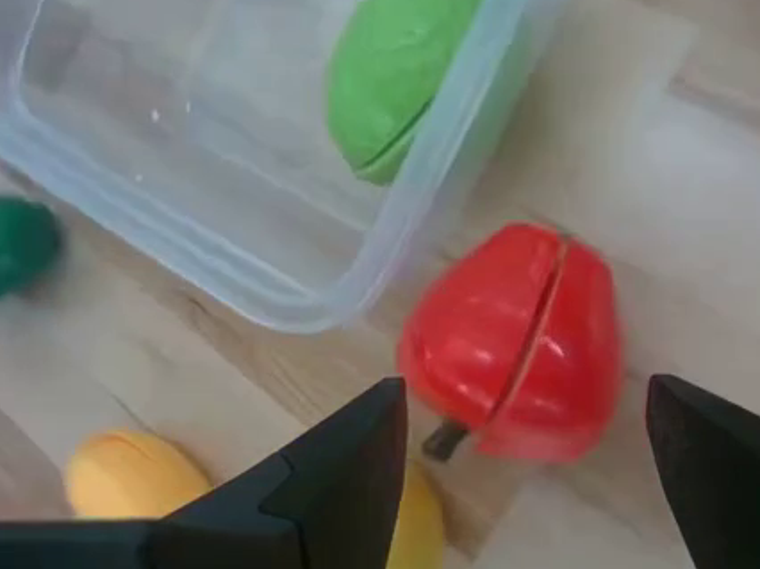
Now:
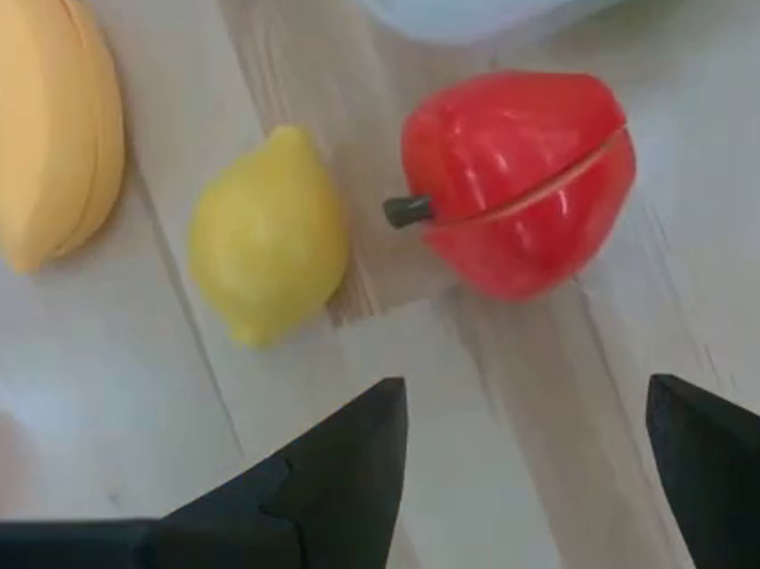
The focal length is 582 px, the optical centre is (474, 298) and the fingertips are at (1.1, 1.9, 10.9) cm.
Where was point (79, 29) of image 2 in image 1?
[149, 454]
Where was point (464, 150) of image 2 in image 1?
[444, 370]
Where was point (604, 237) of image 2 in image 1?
[617, 343]
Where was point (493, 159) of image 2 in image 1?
[474, 357]
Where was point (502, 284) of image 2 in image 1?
[564, 450]
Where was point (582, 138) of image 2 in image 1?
[535, 281]
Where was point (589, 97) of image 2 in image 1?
[519, 242]
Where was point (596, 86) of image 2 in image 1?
[522, 228]
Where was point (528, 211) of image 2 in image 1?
[532, 377]
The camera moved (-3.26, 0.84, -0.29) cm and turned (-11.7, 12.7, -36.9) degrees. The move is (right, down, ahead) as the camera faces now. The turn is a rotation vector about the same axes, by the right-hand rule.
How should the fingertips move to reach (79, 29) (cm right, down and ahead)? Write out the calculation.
Same point in image 1: (149, 454)
Lens distortion: small
Without the rotation = (149, 454) rotated by (11.7, -12.7, 36.9) degrees = (-38, 45)
Shift in x = -38 - 79 = -117 px
Pixels from centre = -38 - 474 = -512 px
Depth = (focal length * move right - pixels from centre * move ahead) / shift = (582 * (-3.26) - (-512) * (-0.29)) / (-117) = (-1897.32 - 148.48) / (-117) = -2045.8 / (-117) = 17.5 cm
Right of the camera ~ -12.0 cm
Down from the camera ~ -8.2 cm
From the fingertips = (right, down, depth) - fingertips = (-12.0, -8.2, 17.5) - (1.1, 1.9, 10.9) = (-13.1, -10.1, 6.6) cm
Would the fingertips close on that exact spot? no
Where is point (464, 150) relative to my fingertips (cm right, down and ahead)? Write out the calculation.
Same point in image 1: (444, 370)
Lens distortion: small
Without the rotation = (444, 370) rotated by (11.7, -12.7, 36.9) degrees = (318, 183)
Shift in x = 318 - 464 = -146 px
Pixels from centre = 318 - 474 = -156 px
Depth = (focal length * move right - pixels from centre * move ahead) / shift = (582 * (-3.26) - (-156) * (-0.29)) / (-146) = (-1897.32 - 45.24) / (-146) = -1942.56 / (-146) = 13.3 cm
Right of the camera = (x - centre x) * depth / focal length = (464 - 474) * 13.3 / 582 = -0.2 cm
Down from the camera = (y - centre y) * depth / focal length = (150 - 298) * 13.3 / 582 = -3.4 cm
From the fingertips = (right, down, depth) - fingertips = (-0.2, -3.4, 13.3) - (1.1, 1.9, 10.9) = (-1.3, -5.3, 2.4) cm
Would the fingertips close on that exact spot? no
